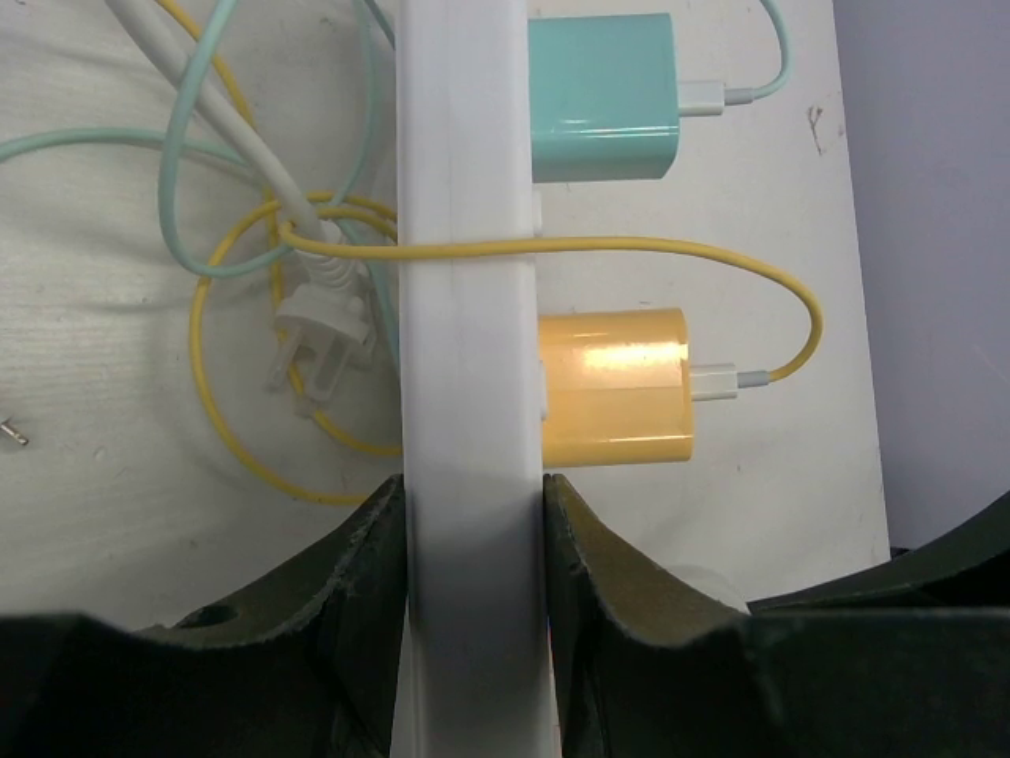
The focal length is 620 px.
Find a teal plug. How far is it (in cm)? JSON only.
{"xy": [605, 114], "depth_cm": 15.8}
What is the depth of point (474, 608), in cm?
12.8
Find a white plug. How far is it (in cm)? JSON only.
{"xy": [327, 319], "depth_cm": 20.5}
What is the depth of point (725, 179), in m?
0.427
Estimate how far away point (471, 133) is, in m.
0.133
